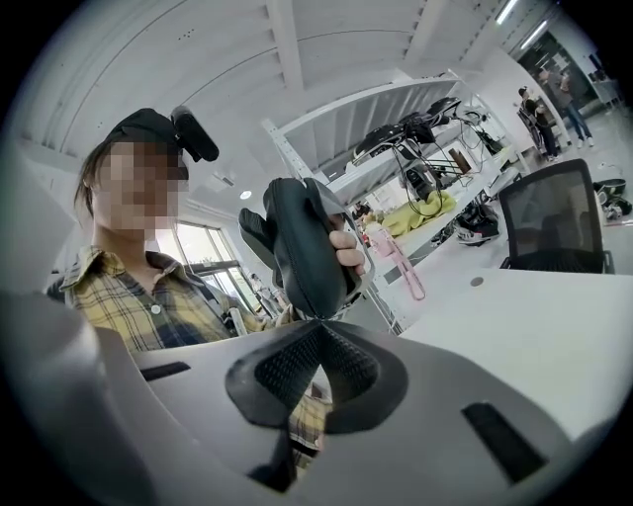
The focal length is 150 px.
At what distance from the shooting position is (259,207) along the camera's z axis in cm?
463.7

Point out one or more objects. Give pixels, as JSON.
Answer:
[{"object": "case", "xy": [302, 251]}]
